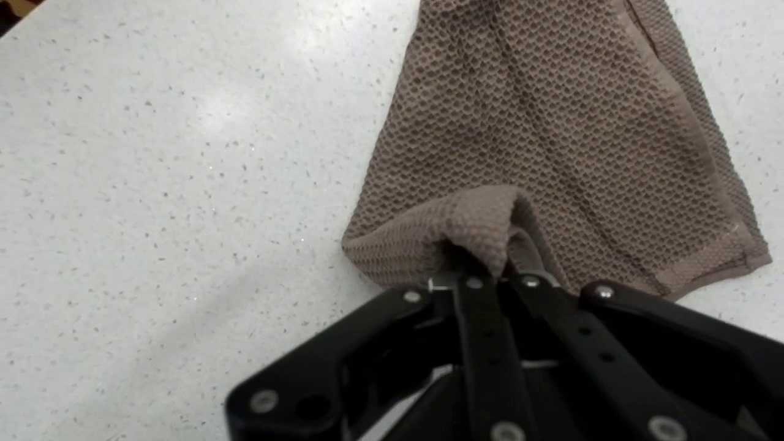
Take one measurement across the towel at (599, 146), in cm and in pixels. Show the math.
Real size ≈ 21.1 cm
Opposite edges: (378, 136), (728, 153)
Size in pixels = √((728 − 378)² + (153 − 136)²) = 350 px
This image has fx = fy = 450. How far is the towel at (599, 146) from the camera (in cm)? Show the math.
Distance = focal length × real size / size in pixels = 450 × 21.1 / 350 = 27.1 cm
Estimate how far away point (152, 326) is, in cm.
26.9
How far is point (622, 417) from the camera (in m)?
0.072
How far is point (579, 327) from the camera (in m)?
0.098
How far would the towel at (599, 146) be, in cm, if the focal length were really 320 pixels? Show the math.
Distance = focal length × real size / size in pixels = 320 × 21.1 / 350 = 19.3 cm
